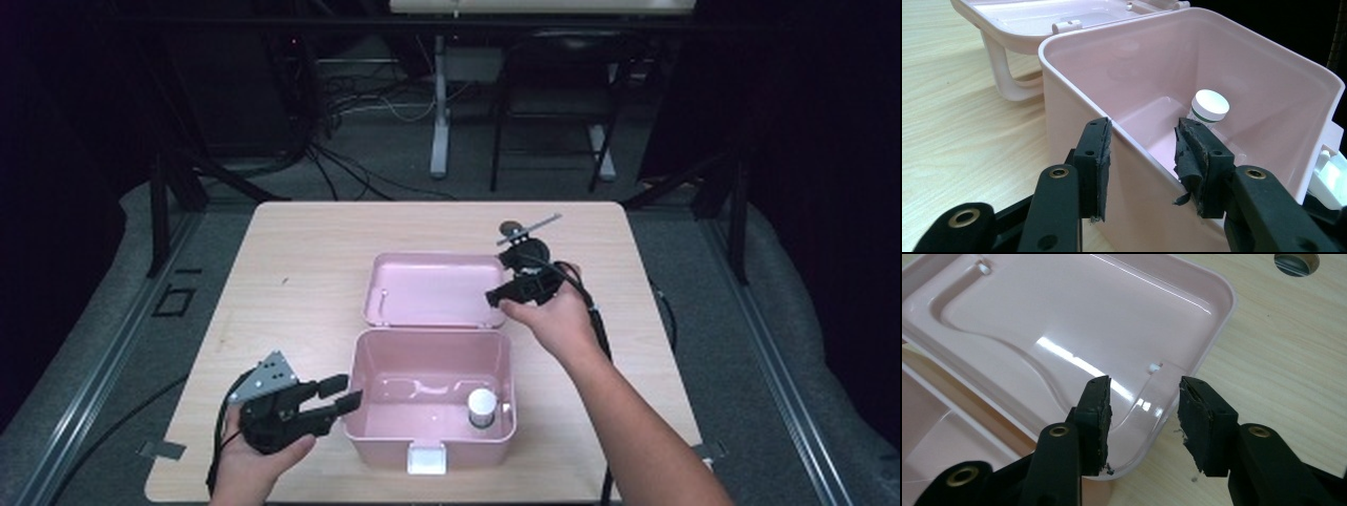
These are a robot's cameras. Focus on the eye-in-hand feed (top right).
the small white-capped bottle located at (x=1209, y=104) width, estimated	4.3 cm.
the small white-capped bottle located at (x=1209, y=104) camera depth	25.4 cm.
